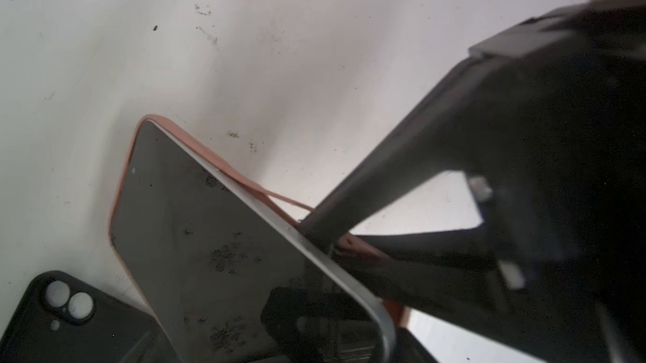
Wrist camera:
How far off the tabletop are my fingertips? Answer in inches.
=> about 5 inches
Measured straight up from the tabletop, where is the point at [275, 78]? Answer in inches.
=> about 0 inches
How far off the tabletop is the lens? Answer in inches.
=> about 9 inches
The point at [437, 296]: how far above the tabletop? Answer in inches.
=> about 6 inches
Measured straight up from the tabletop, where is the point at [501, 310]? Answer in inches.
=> about 6 inches
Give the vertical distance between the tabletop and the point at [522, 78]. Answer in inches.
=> about 7 inches
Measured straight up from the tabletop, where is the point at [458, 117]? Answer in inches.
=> about 7 inches
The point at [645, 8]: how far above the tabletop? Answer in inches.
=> about 7 inches
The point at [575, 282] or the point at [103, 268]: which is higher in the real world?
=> the point at [575, 282]
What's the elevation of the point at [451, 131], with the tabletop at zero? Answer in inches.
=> about 7 inches
